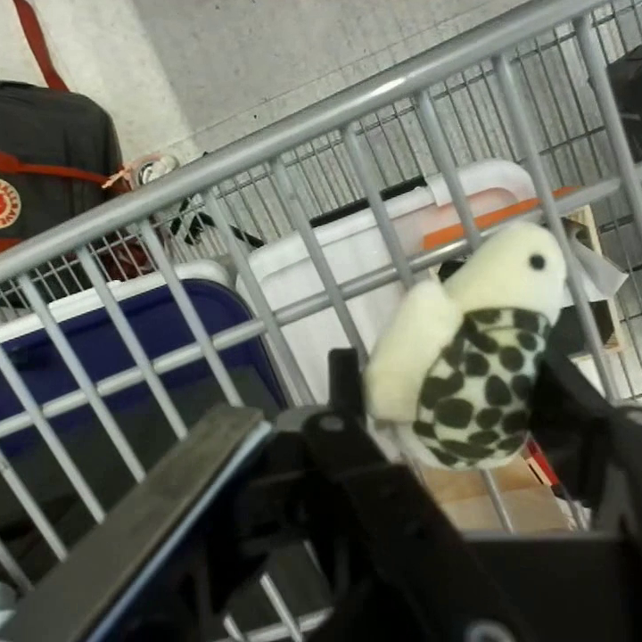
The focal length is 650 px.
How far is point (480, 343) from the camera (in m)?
0.15
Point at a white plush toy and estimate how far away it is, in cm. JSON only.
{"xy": [455, 359], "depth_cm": 15.6}
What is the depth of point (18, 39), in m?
0.87
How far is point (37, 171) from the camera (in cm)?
83.3
